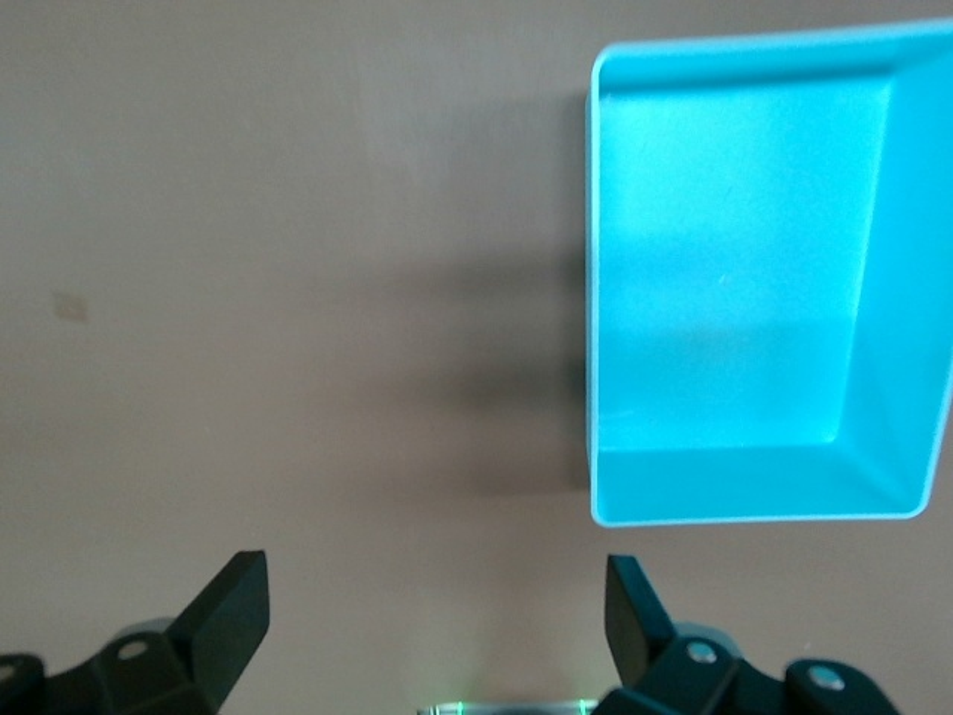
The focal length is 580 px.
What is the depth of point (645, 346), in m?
0.484
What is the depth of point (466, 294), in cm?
47.7
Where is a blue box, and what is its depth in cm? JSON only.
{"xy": [769, 245], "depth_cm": 45.4}
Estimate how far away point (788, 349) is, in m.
0.479
